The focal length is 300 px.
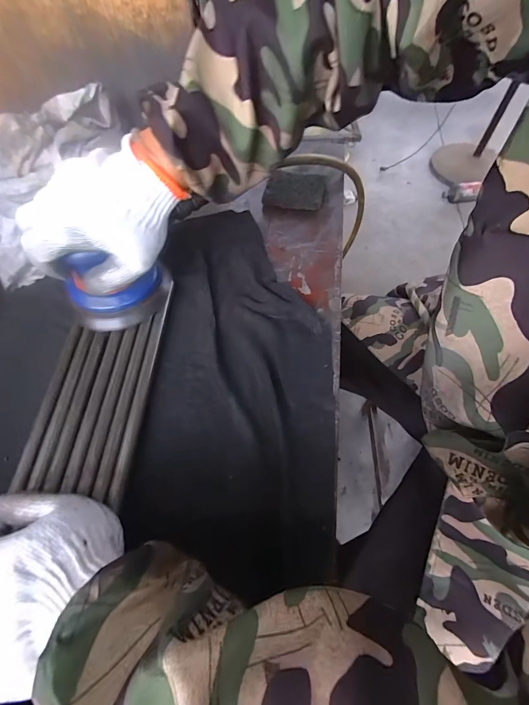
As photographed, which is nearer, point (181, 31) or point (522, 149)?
point (522, 149)

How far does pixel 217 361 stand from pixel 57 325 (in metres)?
0.195

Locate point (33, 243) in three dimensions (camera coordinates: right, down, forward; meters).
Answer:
(-0.198, -0.093, 0.268)

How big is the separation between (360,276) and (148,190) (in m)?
1.161

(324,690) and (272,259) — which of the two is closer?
(324,690)

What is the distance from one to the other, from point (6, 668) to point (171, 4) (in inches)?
26.63

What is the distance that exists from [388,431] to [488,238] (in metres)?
0.554

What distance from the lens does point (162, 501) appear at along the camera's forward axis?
25.5 centimetres

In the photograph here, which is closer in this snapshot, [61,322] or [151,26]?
[61,322]

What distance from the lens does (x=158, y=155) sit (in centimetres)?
25.6

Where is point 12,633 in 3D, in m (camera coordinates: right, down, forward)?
(-0.152, 0.170, 0.178)

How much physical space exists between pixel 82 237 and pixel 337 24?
0.242m

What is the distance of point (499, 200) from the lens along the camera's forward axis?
19.4cm

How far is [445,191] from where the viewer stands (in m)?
1.456

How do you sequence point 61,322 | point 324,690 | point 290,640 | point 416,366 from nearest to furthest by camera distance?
point 324,690 → point 290,640 → point 61,322 → point 416,366

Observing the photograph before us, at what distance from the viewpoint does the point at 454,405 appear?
0.251 metres

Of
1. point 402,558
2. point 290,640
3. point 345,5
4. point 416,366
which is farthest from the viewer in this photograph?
point 416,366

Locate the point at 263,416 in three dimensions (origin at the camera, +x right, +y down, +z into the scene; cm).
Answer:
(0.0, 6.4, 29.6)

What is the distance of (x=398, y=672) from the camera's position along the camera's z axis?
117 mm

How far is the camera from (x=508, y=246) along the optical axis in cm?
19.7

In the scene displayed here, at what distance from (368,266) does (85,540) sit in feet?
4.354

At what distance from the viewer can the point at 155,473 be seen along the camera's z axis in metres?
0.269

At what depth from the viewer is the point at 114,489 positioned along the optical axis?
25.8 centimetres
